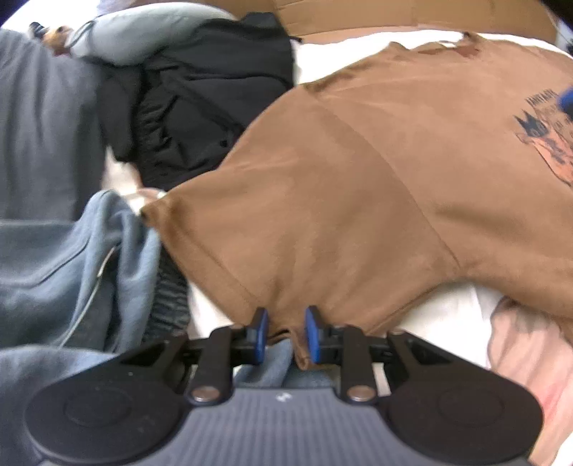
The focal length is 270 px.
The range from the camera to the black jacket located at [201, 108] is 23.8 centimetres.
The z-distance from the camera to the white sheet located at [441, 308] is 14.2 centimetres.
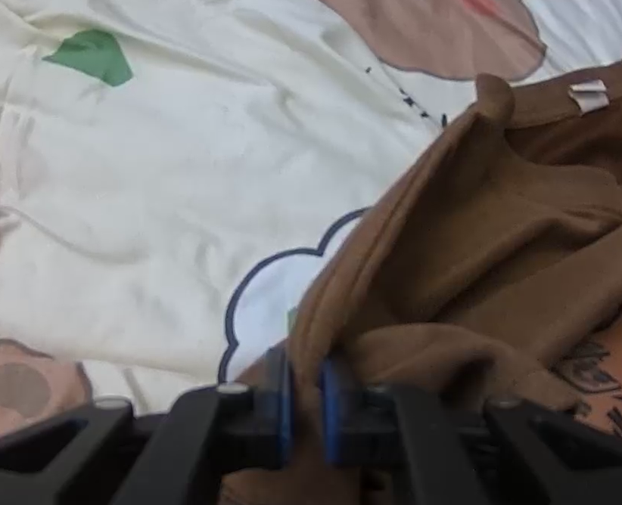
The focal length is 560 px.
The range from the camera to the cream bear-print duvet located at [171, 119] is 26.9 centimetres.
The z-distance from the camera to the spot at [7, 74] is 26.6 centimetres.
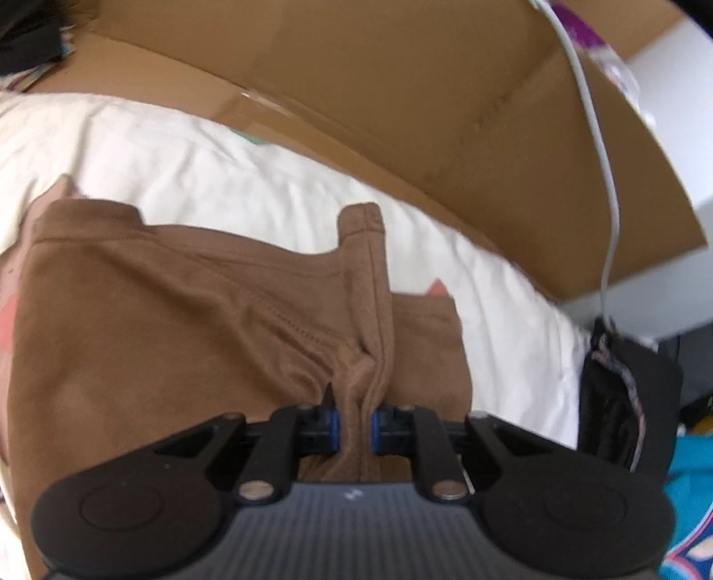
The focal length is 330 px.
The range from the camera to the spot at [158, 76] is 22.1 centimetres.
The z-distance from the camera to the white bedding located at [156, 156] is 18.5 centimetres.
